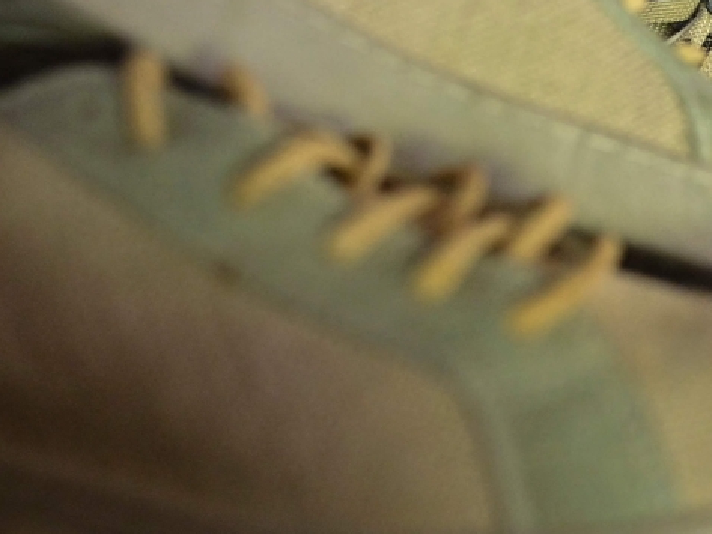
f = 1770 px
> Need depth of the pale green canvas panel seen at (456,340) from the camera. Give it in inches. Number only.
15.3
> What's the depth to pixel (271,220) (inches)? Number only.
15.8
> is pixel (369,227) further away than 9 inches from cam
yep
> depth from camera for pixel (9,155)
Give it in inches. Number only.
15.8
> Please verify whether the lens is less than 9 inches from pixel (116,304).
nope
